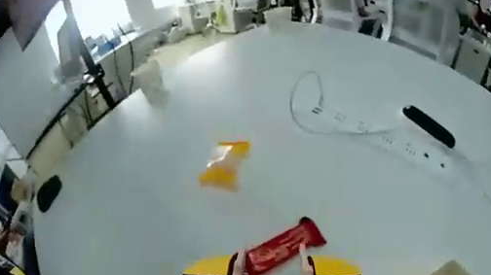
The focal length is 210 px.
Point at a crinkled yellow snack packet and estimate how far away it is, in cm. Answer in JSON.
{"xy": [223, 164], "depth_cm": 25.5}
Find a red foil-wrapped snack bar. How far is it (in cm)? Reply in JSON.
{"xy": [280, 249], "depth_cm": 19.4}
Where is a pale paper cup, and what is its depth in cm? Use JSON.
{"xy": [150, 79], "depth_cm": 40.2}
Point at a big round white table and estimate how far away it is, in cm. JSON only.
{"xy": [366, 66], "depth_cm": 45.8}
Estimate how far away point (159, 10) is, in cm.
291.9
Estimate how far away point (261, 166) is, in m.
0.277
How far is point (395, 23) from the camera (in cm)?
101.6
